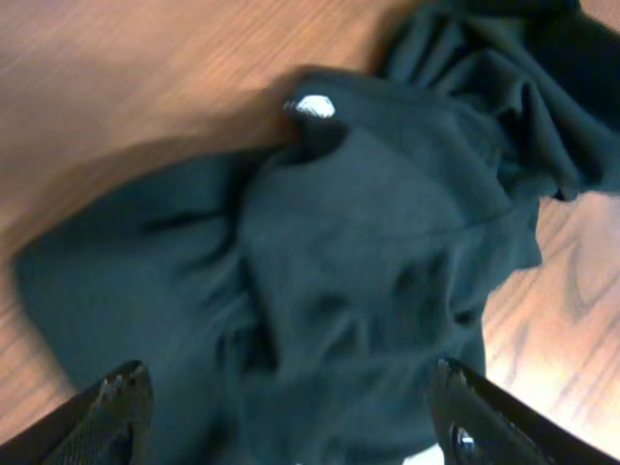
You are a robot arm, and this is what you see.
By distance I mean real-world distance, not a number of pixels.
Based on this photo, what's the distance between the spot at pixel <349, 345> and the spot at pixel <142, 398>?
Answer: ~16.1 centimetres
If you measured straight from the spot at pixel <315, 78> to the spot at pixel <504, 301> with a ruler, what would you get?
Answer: ~21.2 centimetres
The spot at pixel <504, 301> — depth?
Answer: ~31.8 centimetres
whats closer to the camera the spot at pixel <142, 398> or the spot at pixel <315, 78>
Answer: the spot at pixel <142, 398>
